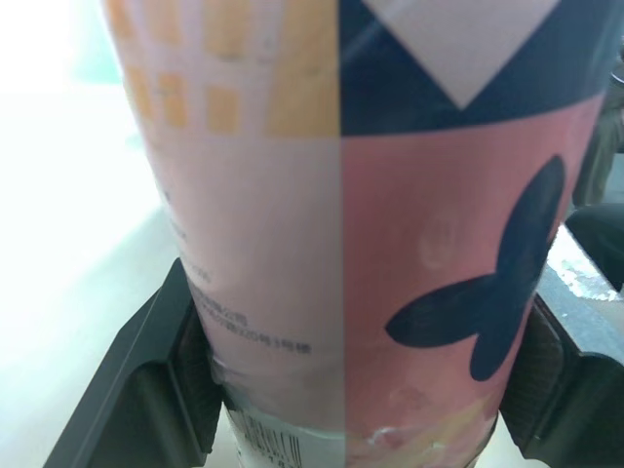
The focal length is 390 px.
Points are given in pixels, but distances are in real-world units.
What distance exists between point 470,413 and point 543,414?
0.012 m

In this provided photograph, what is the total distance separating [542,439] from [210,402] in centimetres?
5.7

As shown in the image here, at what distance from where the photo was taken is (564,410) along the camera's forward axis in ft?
0.194

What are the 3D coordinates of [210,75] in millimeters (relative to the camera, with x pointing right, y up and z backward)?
(-12, 18, -43)

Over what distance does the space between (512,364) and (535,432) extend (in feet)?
0.037

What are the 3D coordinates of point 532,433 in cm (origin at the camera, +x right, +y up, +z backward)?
(3.6, -3.4, -6.3)

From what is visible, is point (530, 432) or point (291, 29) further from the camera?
point (530, 432)

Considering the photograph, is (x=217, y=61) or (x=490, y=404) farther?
(x=490, y=404)

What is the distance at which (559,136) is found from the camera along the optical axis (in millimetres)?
48

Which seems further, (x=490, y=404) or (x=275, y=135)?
(x=490, y=404)

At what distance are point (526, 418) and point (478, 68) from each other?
0.057 meters

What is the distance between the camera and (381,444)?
5.7 cm

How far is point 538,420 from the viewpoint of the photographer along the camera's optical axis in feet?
0.202

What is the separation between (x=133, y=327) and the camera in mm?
62

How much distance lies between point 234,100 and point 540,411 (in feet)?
0.216

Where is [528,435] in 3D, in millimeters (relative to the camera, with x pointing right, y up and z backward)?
(36, -34, -64)

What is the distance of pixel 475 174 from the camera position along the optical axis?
4.6 centimetres

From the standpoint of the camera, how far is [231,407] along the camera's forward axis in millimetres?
68

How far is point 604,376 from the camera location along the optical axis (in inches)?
2.17

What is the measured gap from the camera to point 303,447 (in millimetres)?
60
